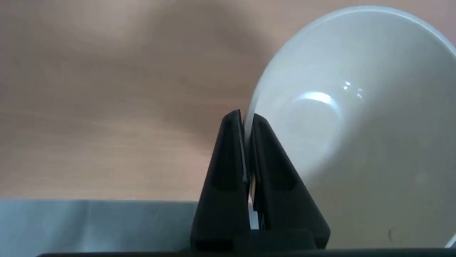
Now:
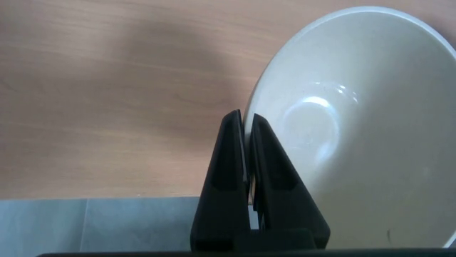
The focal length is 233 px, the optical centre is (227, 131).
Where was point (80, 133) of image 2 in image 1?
[63, 125]
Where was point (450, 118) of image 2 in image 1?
out of view
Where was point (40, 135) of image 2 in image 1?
[13, 127]
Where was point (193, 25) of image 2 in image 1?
out of view
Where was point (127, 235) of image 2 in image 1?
[134, 207]
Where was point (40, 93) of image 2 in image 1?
[14, 73]
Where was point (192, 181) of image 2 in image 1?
[196, 188]
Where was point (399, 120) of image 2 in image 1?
out of view
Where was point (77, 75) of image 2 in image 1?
[61, 50]
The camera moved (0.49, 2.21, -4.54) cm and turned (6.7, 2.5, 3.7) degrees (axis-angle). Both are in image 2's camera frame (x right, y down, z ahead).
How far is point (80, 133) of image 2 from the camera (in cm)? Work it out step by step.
Match in image 1: (63, 125)
Lens distortion: small
Corrected for the turn = (63, 125) rotated by (-6.7, -2.5, -3.7) degrees = (47, 164)
Shift in x = 47 - 80 = -33 px
Pixels from centre = 47 - 227 = -180 px
Depth = (focal length * move right - pixels from centre * move ahead) / shift = (233 * 0.49 - (-180) * (-4.54)) / (-33) = (114.17 - 817.2) / (-33) = -703.03 / (-33) = 21.3 cm
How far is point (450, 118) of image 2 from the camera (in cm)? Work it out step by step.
Match in image 1: out of view, so can't triangulate
Depth by eye ≈ 14.2 cm
